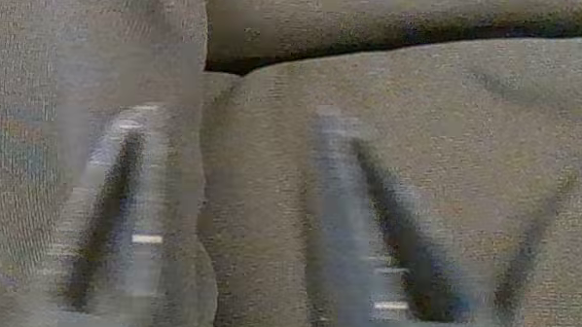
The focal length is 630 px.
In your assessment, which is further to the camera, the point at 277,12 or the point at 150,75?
the point at 277,12

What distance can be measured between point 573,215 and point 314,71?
8.4 centimetres

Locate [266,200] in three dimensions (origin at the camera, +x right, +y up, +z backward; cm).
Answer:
(-0.8, -1.1, -18.4)

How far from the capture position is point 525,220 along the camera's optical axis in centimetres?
19.2

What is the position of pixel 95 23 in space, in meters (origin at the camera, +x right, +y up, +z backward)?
(-0.045, 0.032, -0.139)

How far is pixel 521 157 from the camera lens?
0.20 metres

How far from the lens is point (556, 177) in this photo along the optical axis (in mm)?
196

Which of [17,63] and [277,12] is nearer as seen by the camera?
[17,63]

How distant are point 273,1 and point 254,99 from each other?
0.03 meters

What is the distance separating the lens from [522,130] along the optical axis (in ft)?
0.65

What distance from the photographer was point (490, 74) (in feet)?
0.66

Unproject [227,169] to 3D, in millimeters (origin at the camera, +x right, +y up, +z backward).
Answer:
(-19, -2, -184)

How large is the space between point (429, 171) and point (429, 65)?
3.4 centimetres

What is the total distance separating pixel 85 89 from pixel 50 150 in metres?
0.02

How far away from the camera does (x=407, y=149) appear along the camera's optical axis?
0.19 meters

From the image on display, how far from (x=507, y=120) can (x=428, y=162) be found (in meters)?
0.03

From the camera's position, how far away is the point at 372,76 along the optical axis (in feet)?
0.65

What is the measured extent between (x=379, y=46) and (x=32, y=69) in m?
0.11

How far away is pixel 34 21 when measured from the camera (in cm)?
13.9

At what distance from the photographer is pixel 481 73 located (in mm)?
201

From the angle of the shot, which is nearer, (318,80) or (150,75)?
(150,75)
